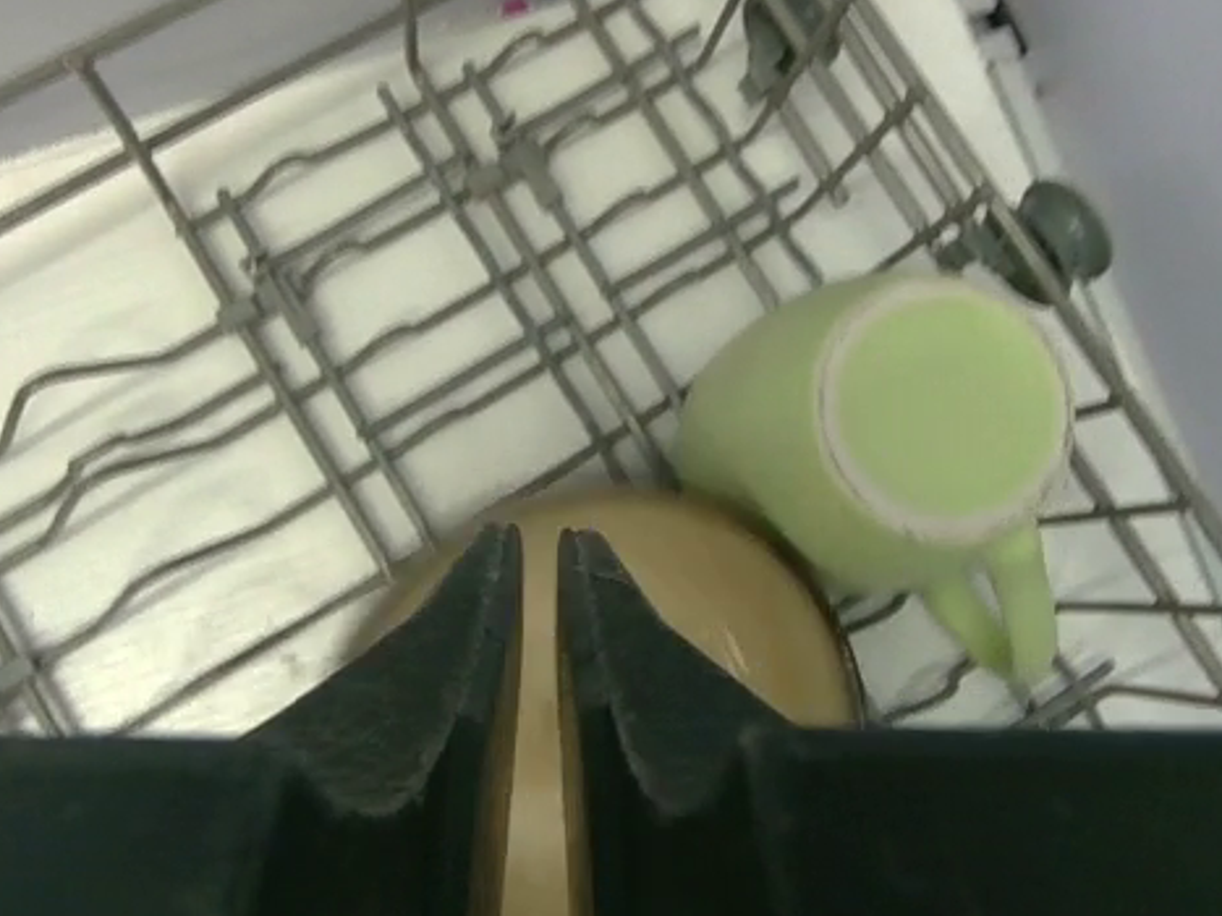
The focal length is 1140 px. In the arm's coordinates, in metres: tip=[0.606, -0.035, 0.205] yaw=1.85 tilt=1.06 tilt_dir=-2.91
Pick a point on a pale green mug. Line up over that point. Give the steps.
Pale green mug: pixel (872, 430)
Where the gripper would land: (483, 591)
Offset right in the image ≈ 0.075 m
Offset up in the image ≈ 0.030 m
Image right, in the arm's axes = (cos(yaw), sin(yaw)) = (cos(1.85), sin(1.85)) = (-0.276, 0.961)
Image up, in the arm's axes = (-sin(yaw), cos(yaw)) = (-0.961, -0.276)
Move = offset right × image right + offset up × image up = 0.075 × (-0.276, 0.961) + 0.030 × (-0.961, -0.276) = (-0.050, 0.064) m
New position = tip + move = (0.606, -0.035) + (-0.050, 0.064) = (0.556, 0.029) m
Distance to move = √((-0.050)² + 0.064²) = 0.081 m
Already lined up (within 0.02 m)? 0.081 ≥ 0.02, so no
